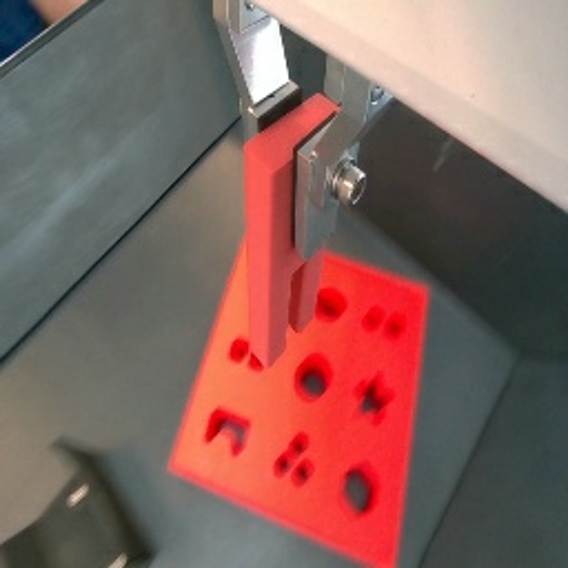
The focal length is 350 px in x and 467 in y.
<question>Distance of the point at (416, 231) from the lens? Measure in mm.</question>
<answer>451</answer>
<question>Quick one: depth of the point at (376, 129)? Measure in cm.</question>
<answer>43</answer>
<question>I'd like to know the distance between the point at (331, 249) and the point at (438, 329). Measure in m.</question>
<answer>0.16</answer>
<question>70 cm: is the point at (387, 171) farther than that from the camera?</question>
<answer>No</answer>
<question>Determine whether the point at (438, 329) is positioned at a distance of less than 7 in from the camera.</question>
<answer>No</answer>
